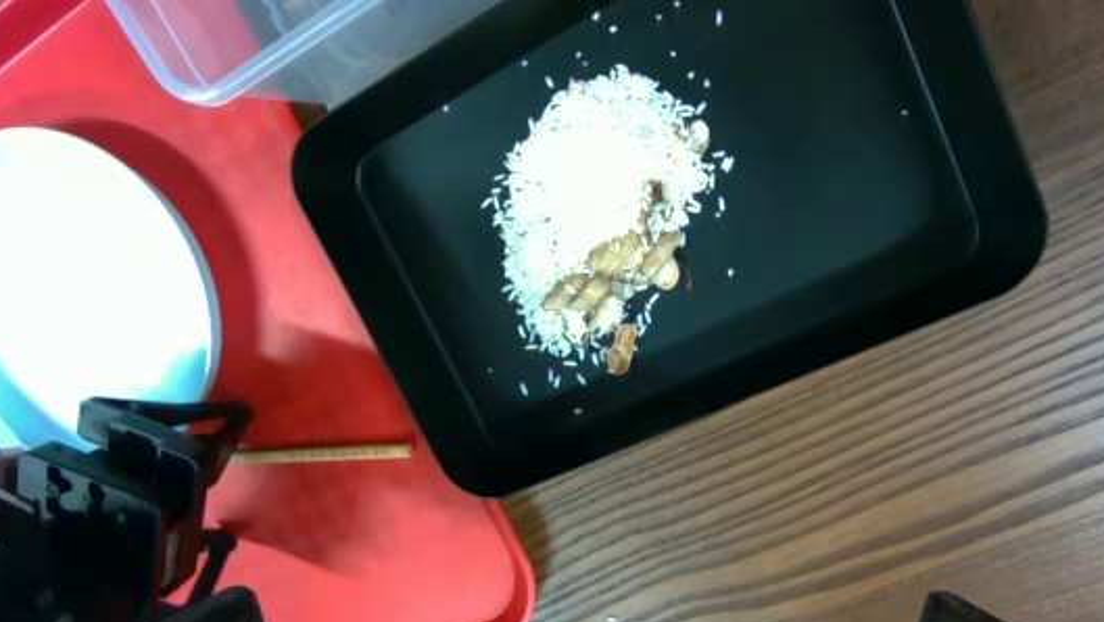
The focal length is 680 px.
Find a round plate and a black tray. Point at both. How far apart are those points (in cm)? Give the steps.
Round plate: pixel (74, 303), depth: about 37.6 cm
Black tray: pixel (879, 228), depth: about 29.1 cm
Offset in the image plane: about 41.4 cm
Depth offset = 37.6 - 29.1 = 8.5 cm
Distance = sqrt(offset in the image plane^2 + depth offset^2) = sqrt(41.4^2 + 8.5^2) = 42.3 cm
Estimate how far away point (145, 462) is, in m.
0.285
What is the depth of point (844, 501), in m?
0.325
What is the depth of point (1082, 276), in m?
0.283
